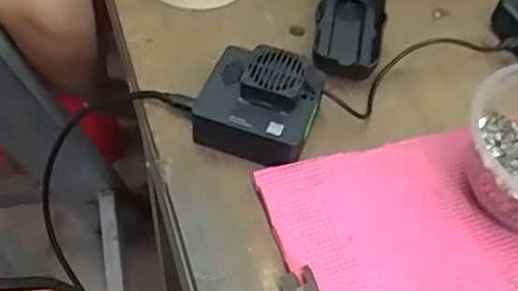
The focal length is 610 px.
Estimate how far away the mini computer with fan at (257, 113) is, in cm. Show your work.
Edge pixels: (203, 85), (314, 122)
Actual size ~ 8.2 cm
Apparent size = sqrt((314 - 203)**2 + (122 - 85)**2) = 117 px
Depth = focal length * actual size / apparent size = 610 * 8.2 / 117 = 42.8 cm
